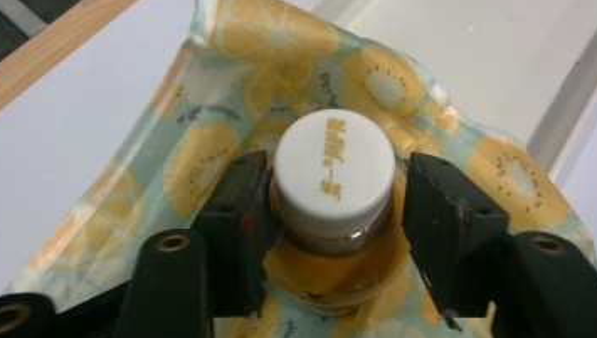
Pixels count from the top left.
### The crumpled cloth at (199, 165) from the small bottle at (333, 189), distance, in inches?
3.7 in

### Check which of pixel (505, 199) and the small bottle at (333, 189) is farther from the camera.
pixel (505, 199)

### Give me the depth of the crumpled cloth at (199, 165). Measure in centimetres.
16.5 cm

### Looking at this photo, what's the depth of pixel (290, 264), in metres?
0.112 m

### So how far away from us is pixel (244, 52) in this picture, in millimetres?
146 mm

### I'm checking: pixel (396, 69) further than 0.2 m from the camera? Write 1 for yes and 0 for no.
0

